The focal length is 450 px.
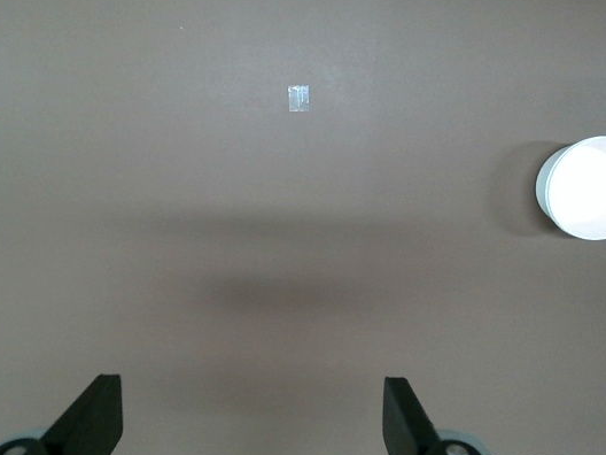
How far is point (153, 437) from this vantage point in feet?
2.02

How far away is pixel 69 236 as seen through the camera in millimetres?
555

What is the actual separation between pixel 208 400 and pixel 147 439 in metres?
0.11

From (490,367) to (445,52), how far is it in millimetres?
407

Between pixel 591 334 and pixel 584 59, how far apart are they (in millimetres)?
349

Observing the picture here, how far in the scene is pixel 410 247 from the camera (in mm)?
570

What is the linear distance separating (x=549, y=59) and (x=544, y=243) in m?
0.22

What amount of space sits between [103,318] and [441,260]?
447 millimetres

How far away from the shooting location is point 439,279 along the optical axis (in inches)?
22.80

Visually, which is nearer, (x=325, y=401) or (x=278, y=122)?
(x=278, y=122)

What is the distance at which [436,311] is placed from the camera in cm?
58.7

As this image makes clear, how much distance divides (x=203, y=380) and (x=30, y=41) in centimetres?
47.7

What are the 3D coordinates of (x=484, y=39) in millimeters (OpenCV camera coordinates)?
(211, -219, 520)

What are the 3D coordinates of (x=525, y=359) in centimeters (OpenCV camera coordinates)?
(29.4, 17.4, 60.4)

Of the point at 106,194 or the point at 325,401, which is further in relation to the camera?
the point at 325,401

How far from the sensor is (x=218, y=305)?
0.58 meters

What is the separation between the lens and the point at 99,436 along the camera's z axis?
13.1 cm

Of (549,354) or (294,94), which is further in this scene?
(549,354)

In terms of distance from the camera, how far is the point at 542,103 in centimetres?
54.0

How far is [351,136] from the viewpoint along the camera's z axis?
0.54 m

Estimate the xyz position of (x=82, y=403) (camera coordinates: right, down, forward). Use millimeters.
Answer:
(-64, 51, 126)
